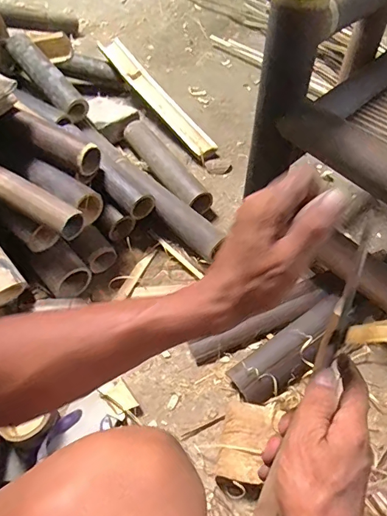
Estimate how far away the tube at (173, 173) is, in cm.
100.2
